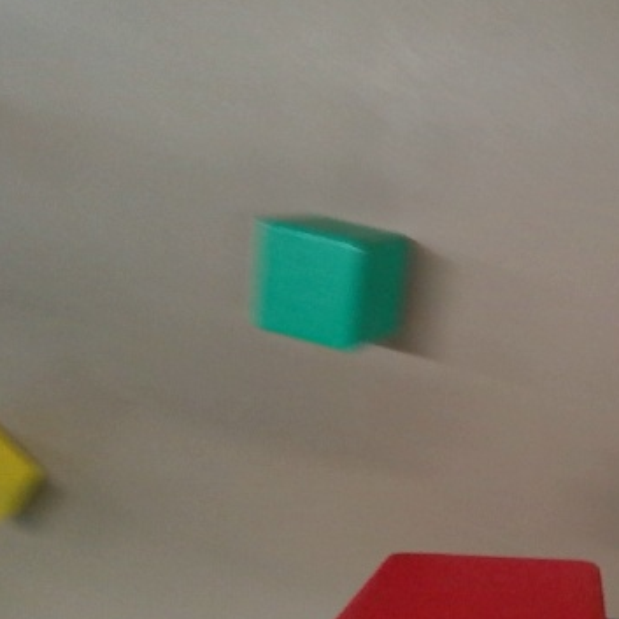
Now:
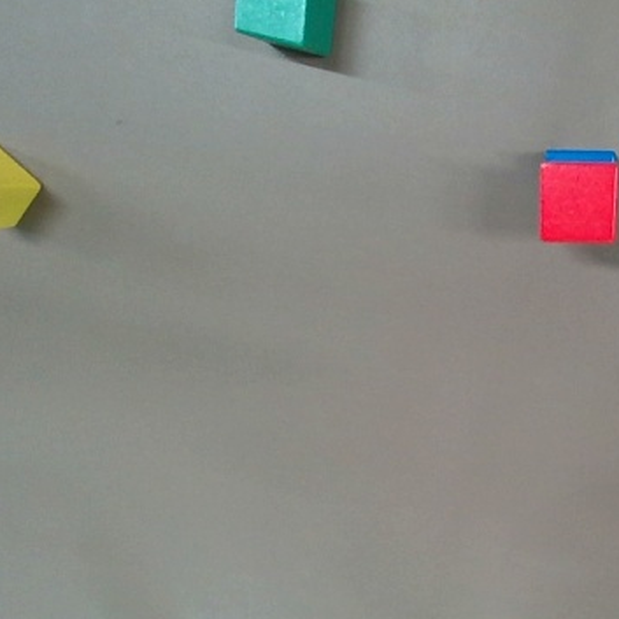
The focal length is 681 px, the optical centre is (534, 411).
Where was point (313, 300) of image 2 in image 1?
out of view
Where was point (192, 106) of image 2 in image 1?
[218, 388]
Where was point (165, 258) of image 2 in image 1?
[190, 567]
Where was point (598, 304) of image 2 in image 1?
out of view
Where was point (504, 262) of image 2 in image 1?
out of view
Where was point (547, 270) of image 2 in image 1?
out of view
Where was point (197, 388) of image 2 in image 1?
out of view
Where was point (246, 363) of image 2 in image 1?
out of view
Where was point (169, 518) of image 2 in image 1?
out of view
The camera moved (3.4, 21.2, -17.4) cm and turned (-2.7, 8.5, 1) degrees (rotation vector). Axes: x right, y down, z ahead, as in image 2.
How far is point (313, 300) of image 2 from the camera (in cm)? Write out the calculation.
In image 1: out of view, so can't triangulate
Depth ≈ 57.0 cm
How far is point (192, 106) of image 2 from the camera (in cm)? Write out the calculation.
In image 1: (218, 388)
Lens distortion: small
With the camera's turn undone = (218, 388) rotated by (2.7, -8.5, -1) degrees = (83, 359)
Disparity in y = 359 - 106 = 253 px
Pixels from centre = 359 - 411 = -52 px
Depth = (focal length · move down - pixels from centre · move ahead) / disparity = (681 · 21.2 - (-52) · (-17.4)) / 253 = (14437.2 - 904.8) / 253 = 13532.4 / 253 = 53.5 cm
